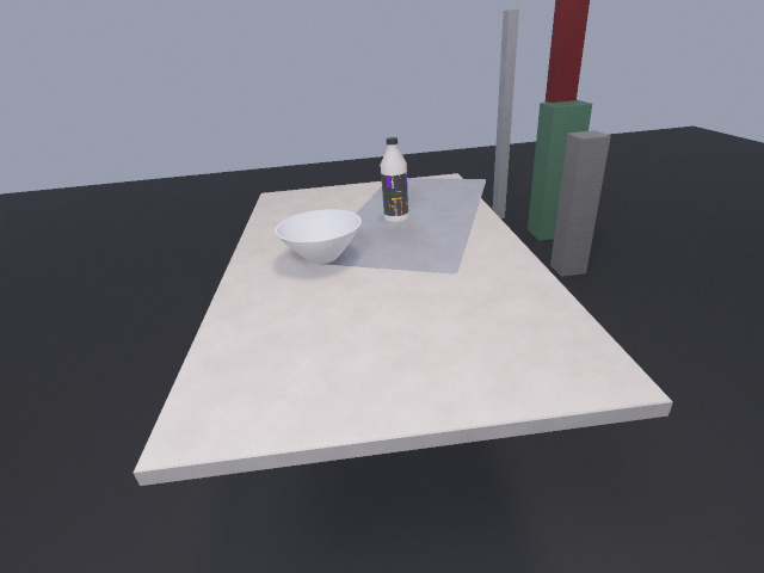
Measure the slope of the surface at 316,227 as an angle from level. 53 degrees
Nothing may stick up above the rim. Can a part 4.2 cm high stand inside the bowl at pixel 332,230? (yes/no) Yes
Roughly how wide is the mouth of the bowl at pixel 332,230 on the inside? 18.9 cm
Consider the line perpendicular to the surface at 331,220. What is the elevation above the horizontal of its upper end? 34 degrees
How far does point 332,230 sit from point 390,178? 21.9 cm
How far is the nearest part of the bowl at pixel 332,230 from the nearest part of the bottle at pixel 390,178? 16.1 cm
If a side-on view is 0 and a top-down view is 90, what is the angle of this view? 30 degrees
